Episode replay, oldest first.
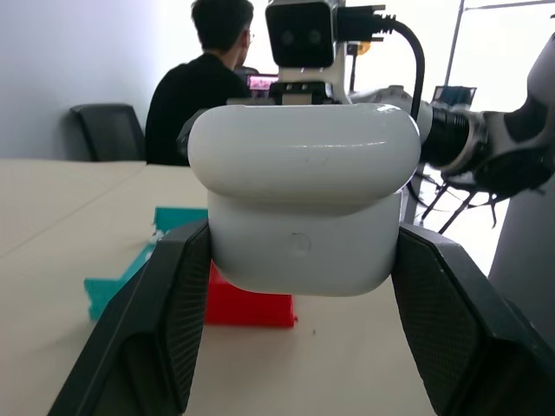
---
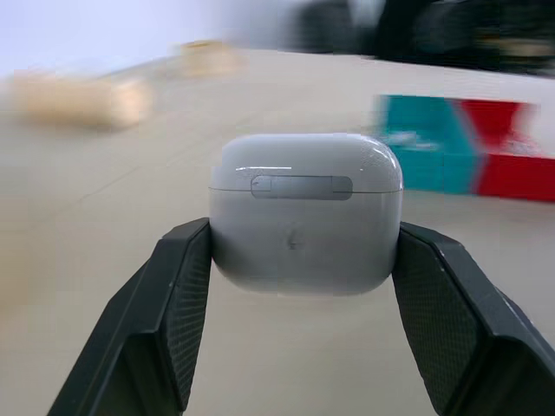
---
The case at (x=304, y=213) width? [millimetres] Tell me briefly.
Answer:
50 mm
